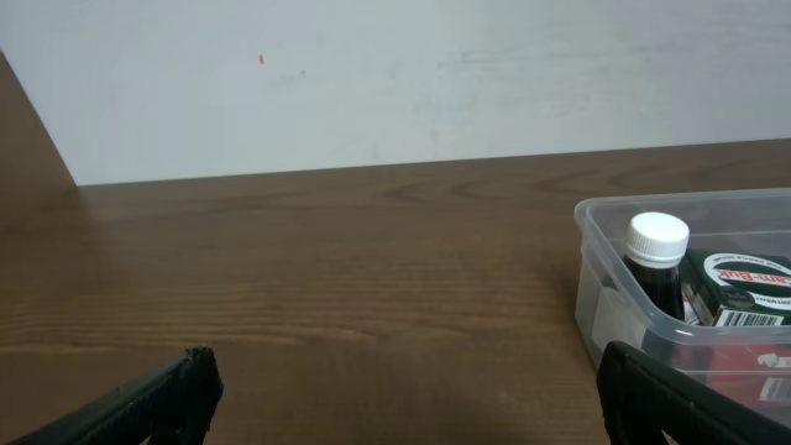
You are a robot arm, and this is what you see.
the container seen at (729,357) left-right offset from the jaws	Right: 16.4 cm
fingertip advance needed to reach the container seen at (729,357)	7.6 cm
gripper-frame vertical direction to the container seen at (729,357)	Down
